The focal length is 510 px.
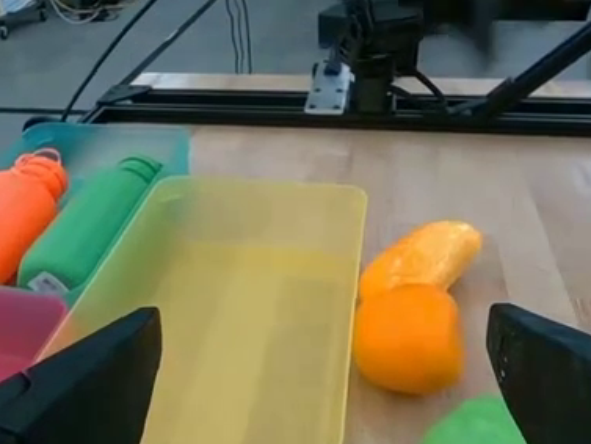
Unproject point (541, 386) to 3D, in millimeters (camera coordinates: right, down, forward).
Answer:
(43, 29, 89)

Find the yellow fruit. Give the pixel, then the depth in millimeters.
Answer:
(422, 254), 394 millimeters

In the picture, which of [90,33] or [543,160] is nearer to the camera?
[543,160]

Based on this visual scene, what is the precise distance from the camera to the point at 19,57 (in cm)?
345.9

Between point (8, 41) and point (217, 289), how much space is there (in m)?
4.18

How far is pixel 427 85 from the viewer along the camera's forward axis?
0.66 meters

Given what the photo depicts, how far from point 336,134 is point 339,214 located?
23.6cm

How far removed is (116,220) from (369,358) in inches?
9.22

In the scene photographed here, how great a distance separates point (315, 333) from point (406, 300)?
0.09 metres

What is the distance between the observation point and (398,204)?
0.53 meters

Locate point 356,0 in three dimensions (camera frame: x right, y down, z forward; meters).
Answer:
(0.069, -0.253, 0.589)

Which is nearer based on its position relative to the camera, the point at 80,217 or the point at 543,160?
the point at 80,217

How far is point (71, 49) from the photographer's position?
3527 millimetres

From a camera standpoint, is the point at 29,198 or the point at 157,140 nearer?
the point at 29,198

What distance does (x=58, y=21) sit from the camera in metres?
4.12

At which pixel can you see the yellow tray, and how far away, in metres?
(226, 338), 0.390 metres

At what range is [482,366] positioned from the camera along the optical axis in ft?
1.19

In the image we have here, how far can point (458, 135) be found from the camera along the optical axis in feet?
2.09

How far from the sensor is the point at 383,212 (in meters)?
0.52
